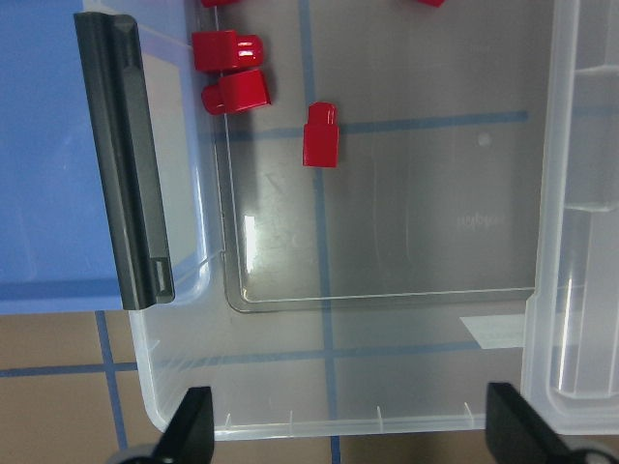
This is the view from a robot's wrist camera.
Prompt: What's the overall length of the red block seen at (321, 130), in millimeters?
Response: Best guess, 57 millimeters.

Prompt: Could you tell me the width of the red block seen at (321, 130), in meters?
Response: Approximately 0.030 meters.

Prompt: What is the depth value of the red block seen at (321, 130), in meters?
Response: I'd estimate 0.393 meters.

